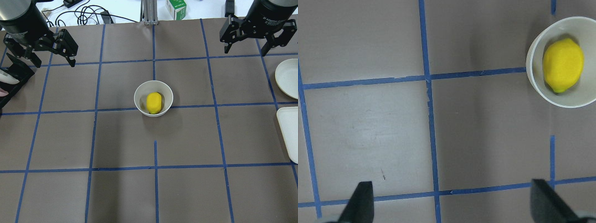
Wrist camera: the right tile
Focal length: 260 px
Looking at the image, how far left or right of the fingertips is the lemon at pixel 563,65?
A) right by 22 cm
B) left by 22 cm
A

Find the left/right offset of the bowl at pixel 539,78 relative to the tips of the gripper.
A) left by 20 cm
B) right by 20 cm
B

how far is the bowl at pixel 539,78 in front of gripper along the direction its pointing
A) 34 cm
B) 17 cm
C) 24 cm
A

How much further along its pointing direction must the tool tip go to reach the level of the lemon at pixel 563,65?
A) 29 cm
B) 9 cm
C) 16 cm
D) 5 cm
A

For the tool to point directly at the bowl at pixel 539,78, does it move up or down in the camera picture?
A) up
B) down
A

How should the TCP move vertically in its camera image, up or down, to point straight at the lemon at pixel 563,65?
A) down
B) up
B

